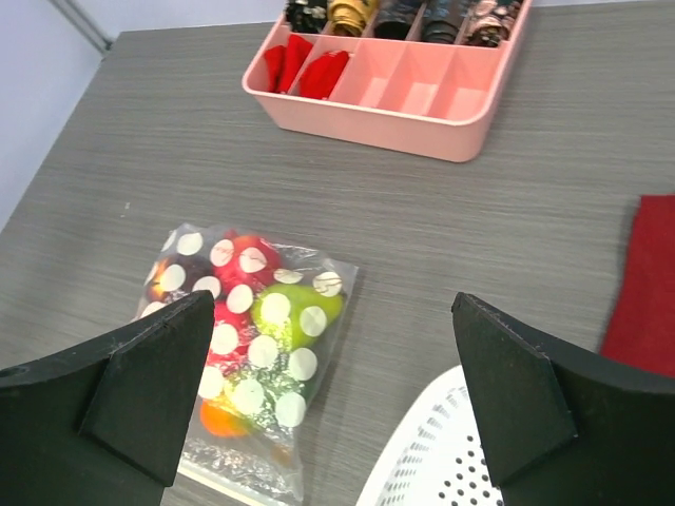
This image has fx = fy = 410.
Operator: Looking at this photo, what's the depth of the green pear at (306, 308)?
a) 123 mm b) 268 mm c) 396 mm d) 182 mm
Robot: c)
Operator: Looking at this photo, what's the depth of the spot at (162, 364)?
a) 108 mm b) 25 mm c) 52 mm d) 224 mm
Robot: a)
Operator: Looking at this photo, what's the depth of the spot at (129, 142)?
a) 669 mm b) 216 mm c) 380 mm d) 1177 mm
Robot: a)
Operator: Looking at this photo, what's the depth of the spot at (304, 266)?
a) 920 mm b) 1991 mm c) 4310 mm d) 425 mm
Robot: d)
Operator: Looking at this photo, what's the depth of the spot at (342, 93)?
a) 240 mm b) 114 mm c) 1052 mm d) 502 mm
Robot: d)
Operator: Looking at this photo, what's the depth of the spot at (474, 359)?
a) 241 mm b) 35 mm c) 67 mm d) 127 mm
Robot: d)
